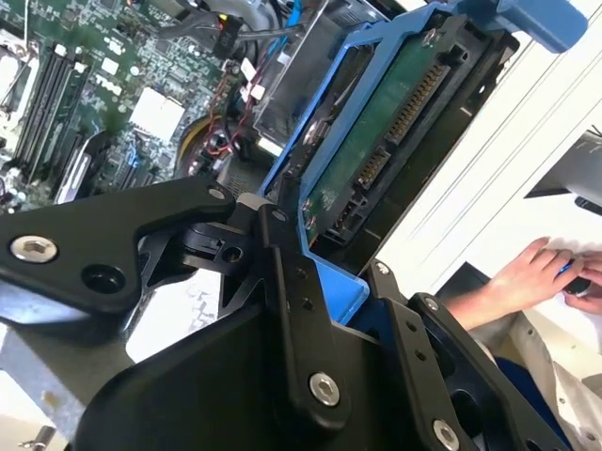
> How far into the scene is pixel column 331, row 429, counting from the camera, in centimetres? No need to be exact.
About 6 cm
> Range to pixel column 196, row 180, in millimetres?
About 110 mm
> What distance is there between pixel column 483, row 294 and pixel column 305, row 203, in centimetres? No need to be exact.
About 73 cm
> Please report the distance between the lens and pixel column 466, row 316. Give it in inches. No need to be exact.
About 30 in
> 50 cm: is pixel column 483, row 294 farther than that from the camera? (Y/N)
Y
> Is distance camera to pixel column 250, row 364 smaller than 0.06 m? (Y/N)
N
